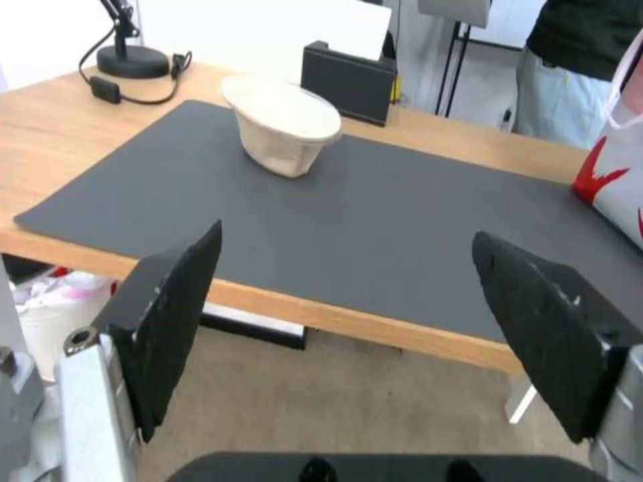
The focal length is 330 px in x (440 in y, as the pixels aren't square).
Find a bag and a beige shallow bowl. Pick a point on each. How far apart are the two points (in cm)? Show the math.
Bag: at (608, 181), depth: about 50.8 cm
Beige shallow bowl: at (289, 136), depth: about 41.1 cm
Gap across the image: about 49.5 cm
Depth gap = 50.8 - 41.1 = 9.7 cm
Total distance = sqrt(gap across the image^2 + depth gap^2) = sqrt(49.5^2 + 9.7^2) = 50.4 cm
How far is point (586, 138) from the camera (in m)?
1.107
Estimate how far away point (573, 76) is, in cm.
110.6
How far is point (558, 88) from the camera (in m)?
1.138
